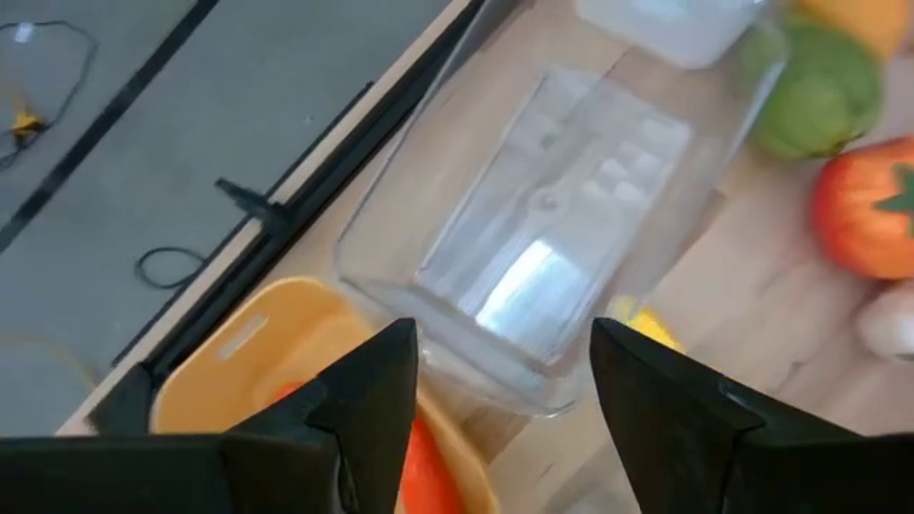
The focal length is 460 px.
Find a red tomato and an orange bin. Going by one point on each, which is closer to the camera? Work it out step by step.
Red tomato: pixel (864, 186), depth ≈ 25.9 cm
Orange bin: pixel (296, 327), depth ≈ 34.0 cm
Comparison: 25.9 < 34.0
Answer: red tomato
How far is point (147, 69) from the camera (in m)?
1.546
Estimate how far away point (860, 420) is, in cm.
28.7
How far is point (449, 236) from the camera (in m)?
0.356
